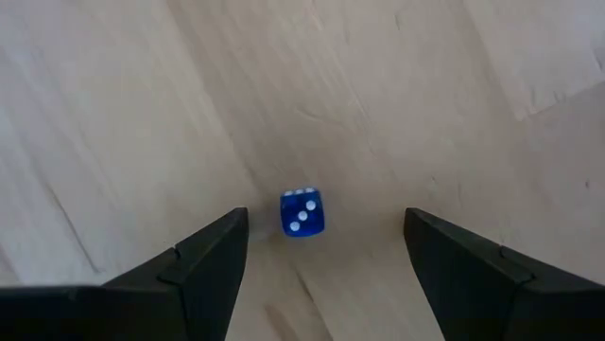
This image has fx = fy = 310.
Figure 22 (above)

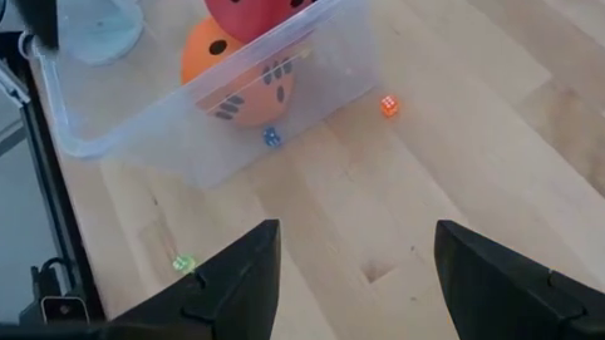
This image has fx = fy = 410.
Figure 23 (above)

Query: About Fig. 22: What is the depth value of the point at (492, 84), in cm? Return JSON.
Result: {"answer_cm": 10.3}
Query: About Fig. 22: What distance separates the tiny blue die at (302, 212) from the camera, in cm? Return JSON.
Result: {"answer_cm": 9.7}
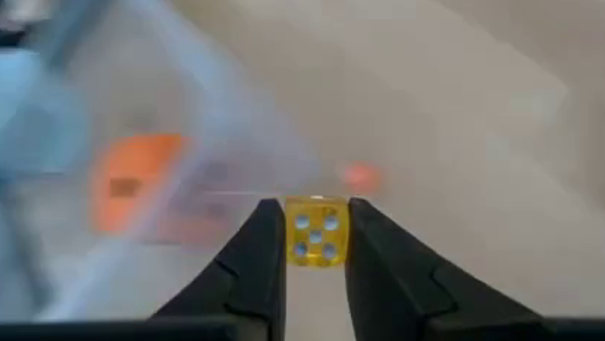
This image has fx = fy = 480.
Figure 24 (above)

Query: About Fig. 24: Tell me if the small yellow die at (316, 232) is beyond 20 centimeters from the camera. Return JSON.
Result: {"answer": false}
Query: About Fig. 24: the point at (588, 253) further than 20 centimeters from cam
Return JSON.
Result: {"answer": true}
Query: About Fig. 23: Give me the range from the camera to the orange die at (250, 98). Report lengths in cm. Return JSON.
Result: {"answer_cm": 30.4}
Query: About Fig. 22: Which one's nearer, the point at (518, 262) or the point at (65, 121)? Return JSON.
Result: {"answer": "point at (518, 262)"}
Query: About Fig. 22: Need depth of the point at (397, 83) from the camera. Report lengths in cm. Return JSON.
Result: {"answer_cm": 10.3}
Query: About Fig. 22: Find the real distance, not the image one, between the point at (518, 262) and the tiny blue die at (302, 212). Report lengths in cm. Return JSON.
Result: {"answer_cm": 5.7}
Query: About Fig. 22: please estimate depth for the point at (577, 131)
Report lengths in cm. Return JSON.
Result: {"answer_cm": 10.4}
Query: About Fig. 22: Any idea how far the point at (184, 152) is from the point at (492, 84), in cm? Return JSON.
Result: {"answer_cm": 10.6}
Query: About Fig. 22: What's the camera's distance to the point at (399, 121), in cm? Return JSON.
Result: {"answer_cm": 10.4}
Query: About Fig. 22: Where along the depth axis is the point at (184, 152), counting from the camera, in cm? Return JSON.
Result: {"answer_cm": 10.4}
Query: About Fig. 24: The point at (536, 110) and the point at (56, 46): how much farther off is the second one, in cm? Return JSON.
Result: {"answer_cm": 8.5}
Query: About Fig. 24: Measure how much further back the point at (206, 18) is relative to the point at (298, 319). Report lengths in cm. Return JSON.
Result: {"answer_cm": 10.4}
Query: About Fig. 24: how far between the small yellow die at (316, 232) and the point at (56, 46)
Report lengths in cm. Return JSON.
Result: {"answer_cm": 36.5}
